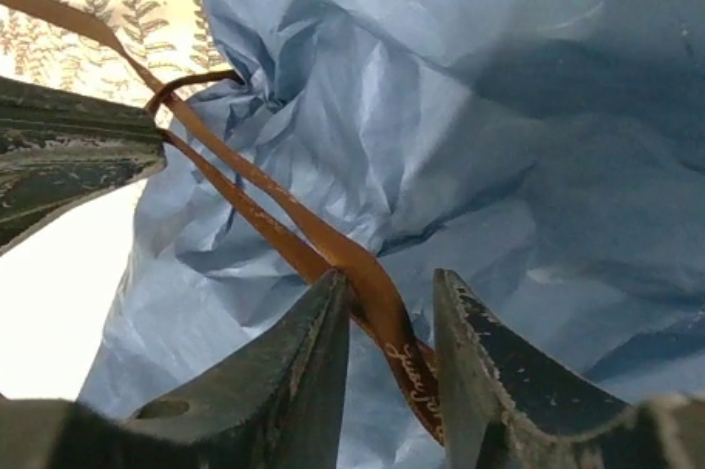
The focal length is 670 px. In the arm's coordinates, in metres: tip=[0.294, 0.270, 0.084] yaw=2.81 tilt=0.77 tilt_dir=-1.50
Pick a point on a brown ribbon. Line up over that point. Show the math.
Brown ribbon: pixel (330, 253)
Where the gripper would land: (390, 285)
Offset right in the picture: about -0.015 m
Offset up in the picture: about 0.006 m
Picture right, in the arm's axes = (cos(yaw), sin(yaw)) = (cos(2.81), sin(2.81)) = (-0.946, 0.326)
Picture up, in the arm's axes = (-sin(yaw), cos(yaw)) = (-0.326, -0.946)
Move = offset right * picture right + offset up * picture up = -0.015 * (-0.946, 0.326) + 0.006 * (-0.326, -0.946) = (0.012, -0.011) m
Target = tip + move = (0.294, 0.270) + (0.012, -0.011) = (0.306, 0.259) m
Distance to move = sqrt(0.012^2 + (-0.011)^2) = 0.016 m
Lined up to begin with (within 0.02 m)? 0.016 < 0.02, so yes
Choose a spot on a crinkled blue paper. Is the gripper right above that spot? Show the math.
Crinkled blue paper: pixel (634, 53)
Where the gripper would land: (390, 285)
Offset right in the picture: about 0.050 m
Offset up in the picture: about 0.049 m
Picture right, in the arm's axes = (cos(yaw), sin(yaw)) = (cos(2.81), sin(2.81)) = (-0.946, 0.326)
Picture up, in the arm's axes = (-sin(yaw), cos(yaw)) = (-0.326, -0.946)
Move = offset right * picture right + offset up * picture up = 0.050 * (-0.946, 0.326) + 0.049 * (-0.326, -0.946) = (-0.063, -0.030) m
Target = tip + move = (0.294, 0.270) + (-0.063, -0.030) = (0.231, 0.240) m
Distance to move = sqrt((-0.063)^2 + (-0.030)^2) = 0.070 m
Lined up (within 0.02 m)? 0.070 >= 0.02, so no
